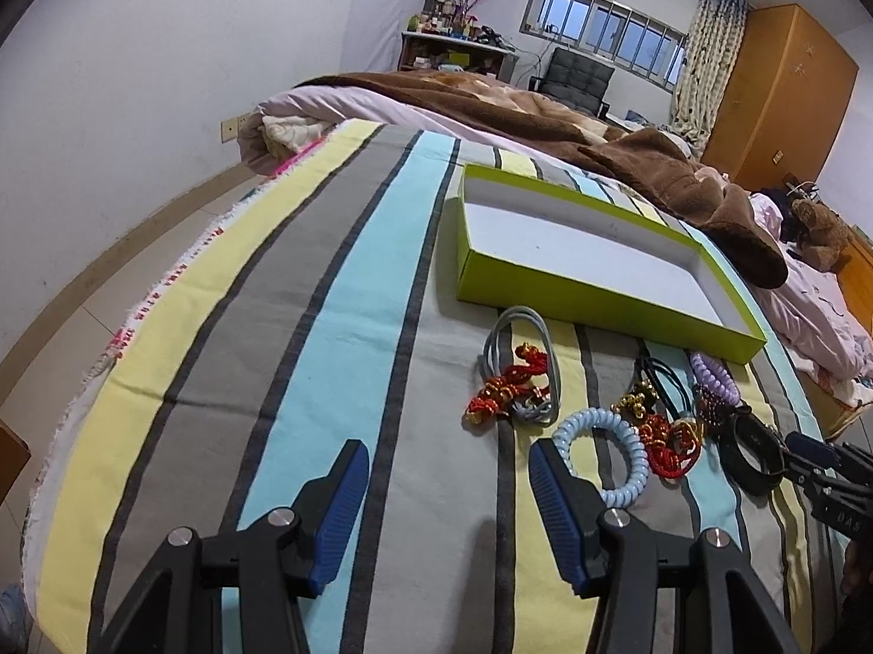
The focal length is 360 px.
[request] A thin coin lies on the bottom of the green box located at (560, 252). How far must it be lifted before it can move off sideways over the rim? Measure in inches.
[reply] Approximately 1.2 inches
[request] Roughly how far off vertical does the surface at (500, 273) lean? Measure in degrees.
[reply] Approximately 1°
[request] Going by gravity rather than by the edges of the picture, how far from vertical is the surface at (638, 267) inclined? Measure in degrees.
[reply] Approximately 89°
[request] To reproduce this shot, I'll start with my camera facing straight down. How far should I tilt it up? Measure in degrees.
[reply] Approximately 46°
